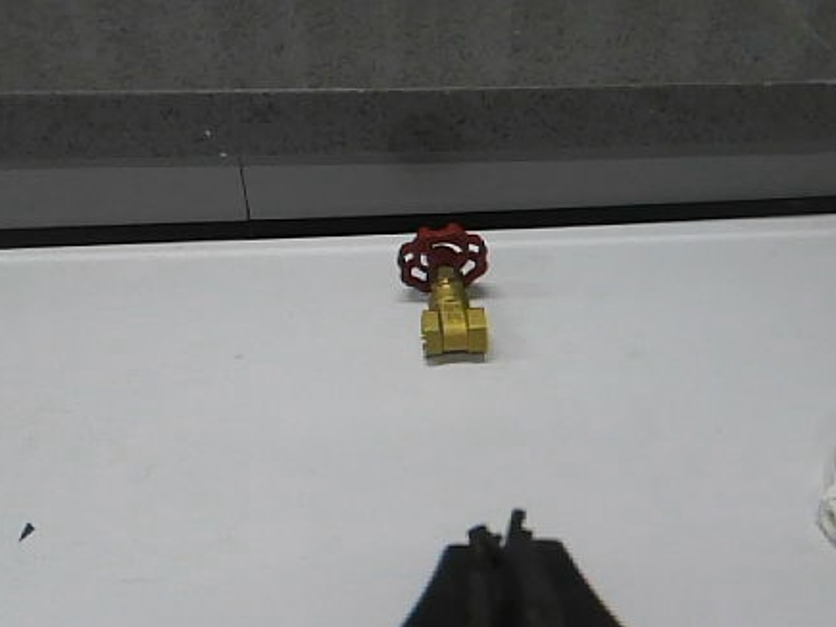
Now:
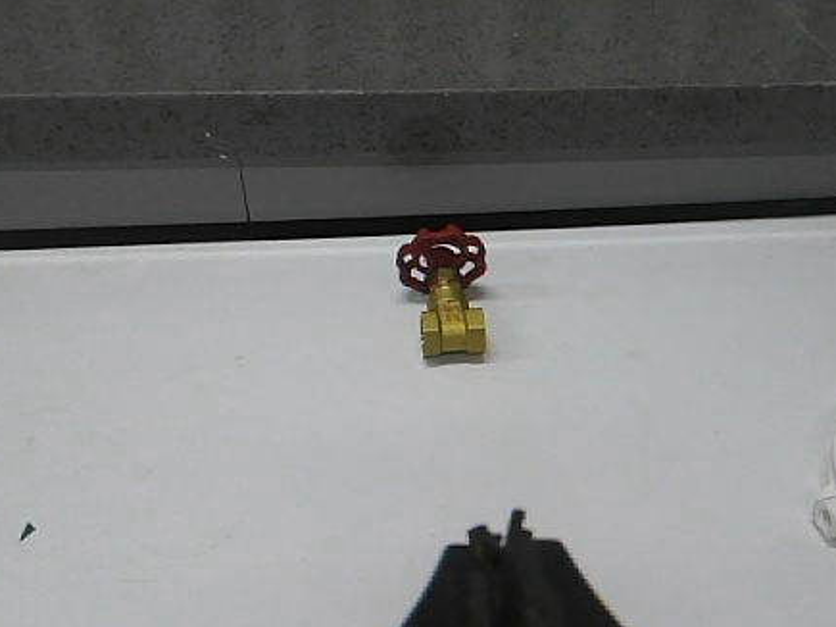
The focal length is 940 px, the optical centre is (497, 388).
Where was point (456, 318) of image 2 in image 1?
[457, 317]
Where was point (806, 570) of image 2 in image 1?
[809, 570]
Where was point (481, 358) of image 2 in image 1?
[482, 358]
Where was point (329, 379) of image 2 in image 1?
[330, 379]
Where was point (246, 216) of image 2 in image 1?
[246, 214]
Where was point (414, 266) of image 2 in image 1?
[415, 265]
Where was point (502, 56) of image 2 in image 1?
[503, 54]
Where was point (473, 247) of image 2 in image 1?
[474, 245]
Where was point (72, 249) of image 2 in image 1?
[71, 247]
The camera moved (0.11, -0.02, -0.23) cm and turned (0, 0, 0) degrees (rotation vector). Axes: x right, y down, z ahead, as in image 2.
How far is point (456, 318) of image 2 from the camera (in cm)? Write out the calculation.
Same point in image 1: (457, 317)
Lens distortion: small
Without the rotation = (457, 317) rotated by (0, 0, 0) degrees = (457, 317)
Shift in x = 457 - 456 = 1 px, too small to triangulate
Estimated depth ≈ 50.6 cm
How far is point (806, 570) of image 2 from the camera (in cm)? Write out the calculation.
Same point in image 1: (809, 570)
Lens distortion: small
Without the rotation = (809, 570) rotated by (0, 0, 0) degrees = (809, 570)
Shift in x = 809 - 806 = 3 px, too small to triangulate
Estimated depth ≈ 41.2 cm
